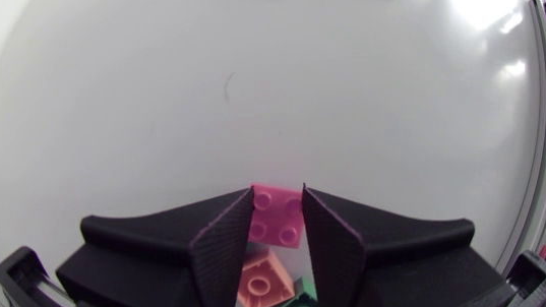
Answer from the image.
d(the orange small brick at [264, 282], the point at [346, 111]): 12.1 centimeters
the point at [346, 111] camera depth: 14.8 centimeters
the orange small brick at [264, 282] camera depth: 12.3 centimeters
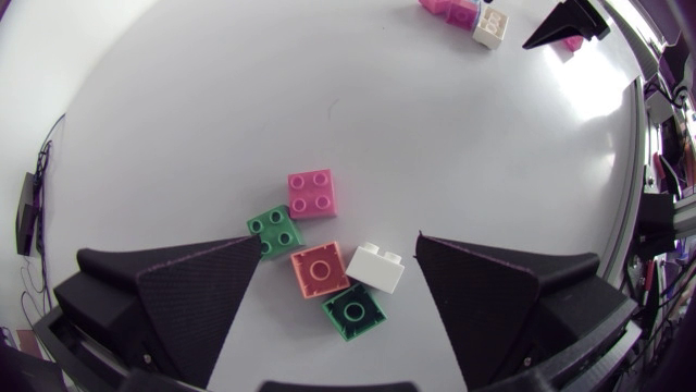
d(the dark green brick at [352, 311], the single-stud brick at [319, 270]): 3.6 centimeters
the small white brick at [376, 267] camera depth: 13.9 centimeters
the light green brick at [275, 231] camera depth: 16.2 centimeters
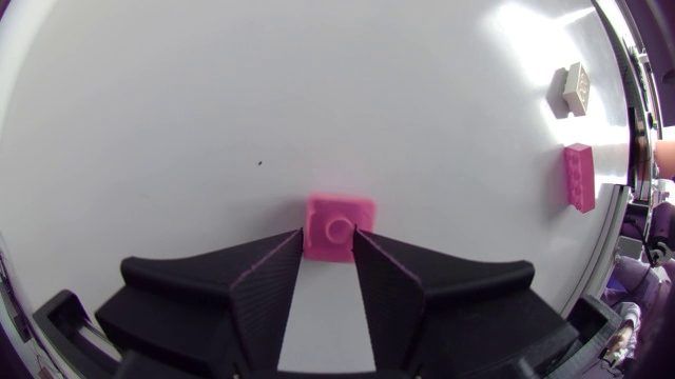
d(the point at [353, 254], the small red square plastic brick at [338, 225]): 1.5 centimeters
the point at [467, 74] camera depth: 13.5 centimeters
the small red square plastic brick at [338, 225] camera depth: 10.8 centimeters
